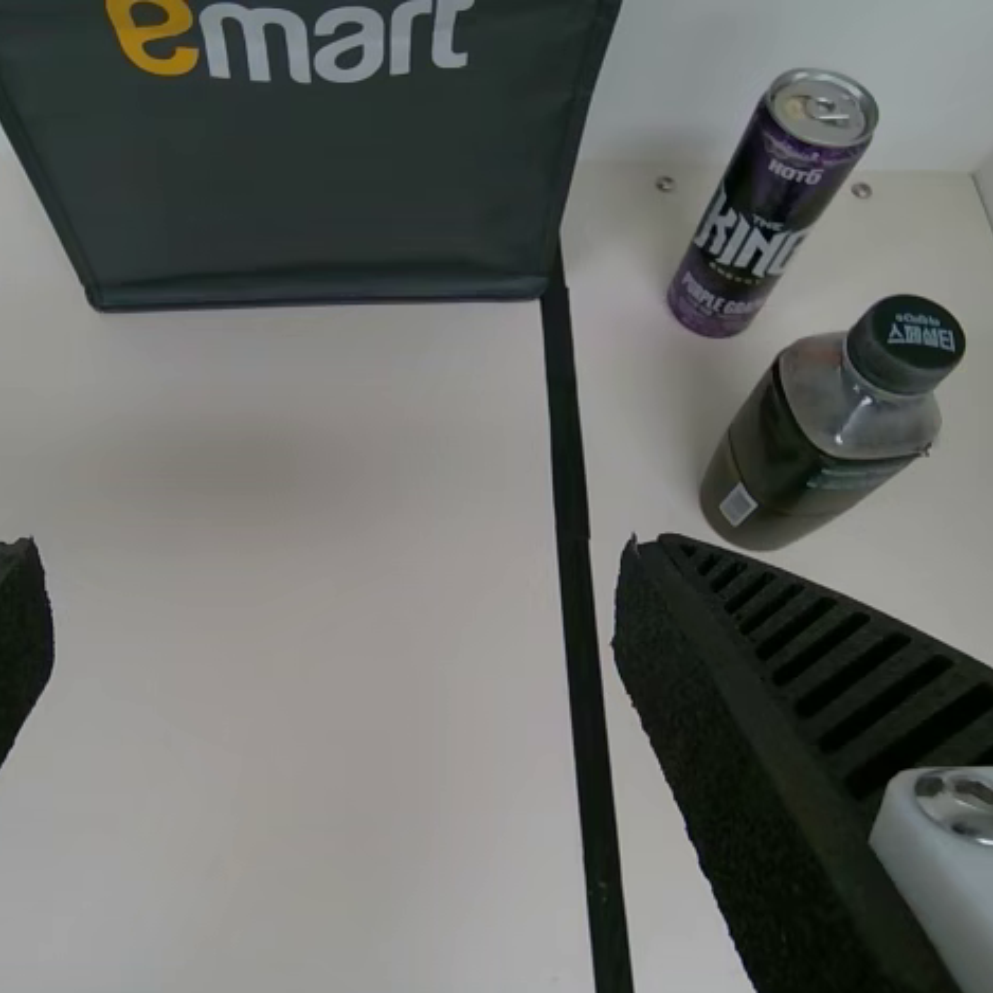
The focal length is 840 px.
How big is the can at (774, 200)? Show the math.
Real span ≈ 15.5 cm
Edge pixels: (707, 335), (837, 75)
Span in pixels = √((837 - 707)² + (335 - 75)²) = 291 px
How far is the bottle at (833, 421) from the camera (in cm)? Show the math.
Real span ≈ 7.4 cm
Edge pixels: (782, 351), (878, 483)
Span in pixels = √((878 - 782)² + (483 - 351)²) = 163 px
Distance from the camera = focal length · real span / span in pixels = 840 · 7.4 / 163 = 38.1 cm
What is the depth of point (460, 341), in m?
0.52
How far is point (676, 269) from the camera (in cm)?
55.2
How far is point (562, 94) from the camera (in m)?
0.40
